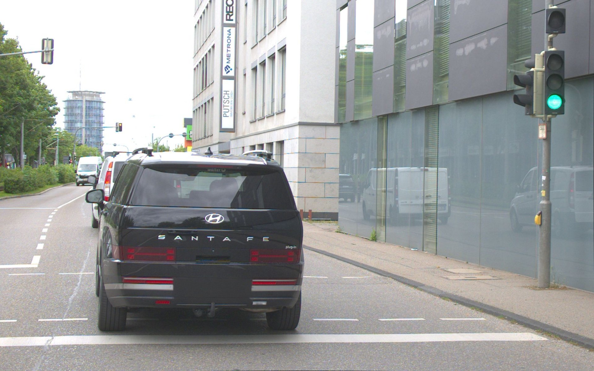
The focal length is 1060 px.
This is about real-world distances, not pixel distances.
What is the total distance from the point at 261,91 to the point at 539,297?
36.2 m

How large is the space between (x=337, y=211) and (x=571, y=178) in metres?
21.6

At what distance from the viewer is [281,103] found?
4400cm

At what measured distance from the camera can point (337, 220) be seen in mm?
35988

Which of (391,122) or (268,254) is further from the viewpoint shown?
(391,122)

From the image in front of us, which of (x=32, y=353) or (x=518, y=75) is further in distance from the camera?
(x=518, y=75)

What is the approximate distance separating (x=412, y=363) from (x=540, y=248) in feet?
24.8

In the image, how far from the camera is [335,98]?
36212 millimetres

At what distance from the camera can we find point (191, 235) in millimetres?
8789

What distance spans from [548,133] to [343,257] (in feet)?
23.8

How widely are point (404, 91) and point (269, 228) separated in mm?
15149

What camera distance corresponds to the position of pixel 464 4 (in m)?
19.4

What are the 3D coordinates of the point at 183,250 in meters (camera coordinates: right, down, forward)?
(-0.92, 0.56, 8.71)

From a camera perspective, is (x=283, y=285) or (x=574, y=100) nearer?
(x=283, y=285)

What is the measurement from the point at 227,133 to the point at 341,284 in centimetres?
4902

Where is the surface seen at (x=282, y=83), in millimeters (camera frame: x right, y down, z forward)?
(-525, -4028, 43971)

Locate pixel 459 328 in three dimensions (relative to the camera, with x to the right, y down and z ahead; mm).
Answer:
(1715, 1522, 11039)

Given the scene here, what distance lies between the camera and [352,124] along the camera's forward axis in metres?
29.5

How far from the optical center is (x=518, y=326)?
36.9 feet

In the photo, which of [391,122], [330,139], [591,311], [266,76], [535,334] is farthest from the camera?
[266,76]

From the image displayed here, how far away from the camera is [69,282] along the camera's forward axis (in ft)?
48.9

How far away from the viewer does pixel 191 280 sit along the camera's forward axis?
28.7ft

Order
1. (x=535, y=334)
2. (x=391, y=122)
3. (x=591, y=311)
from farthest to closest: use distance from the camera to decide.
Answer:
(x=391, y=122), (x=591, y=311), (x=535, y=334)
